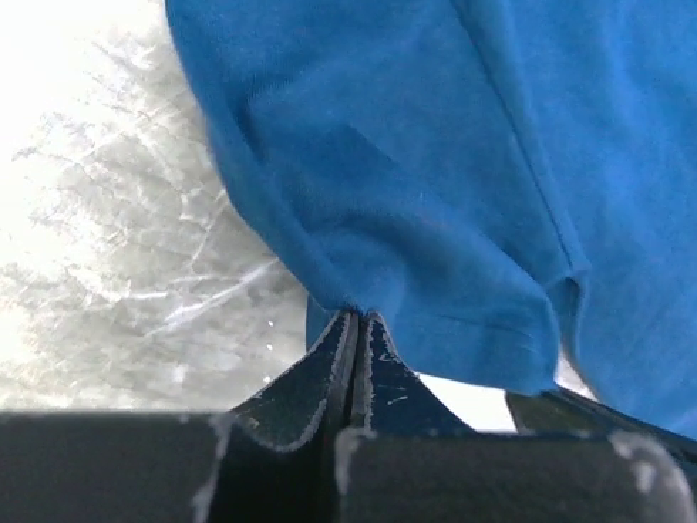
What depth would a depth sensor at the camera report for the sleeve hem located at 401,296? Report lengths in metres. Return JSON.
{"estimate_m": 0.210}
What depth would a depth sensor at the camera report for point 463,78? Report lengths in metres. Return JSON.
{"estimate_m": 0.195}
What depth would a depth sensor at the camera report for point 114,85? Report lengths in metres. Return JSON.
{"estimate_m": 0.164}
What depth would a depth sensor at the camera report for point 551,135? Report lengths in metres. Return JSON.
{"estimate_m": 0.225}
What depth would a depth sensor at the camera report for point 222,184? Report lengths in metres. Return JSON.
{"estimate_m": 0.187}
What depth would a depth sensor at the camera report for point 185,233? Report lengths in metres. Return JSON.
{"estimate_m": 0.190}
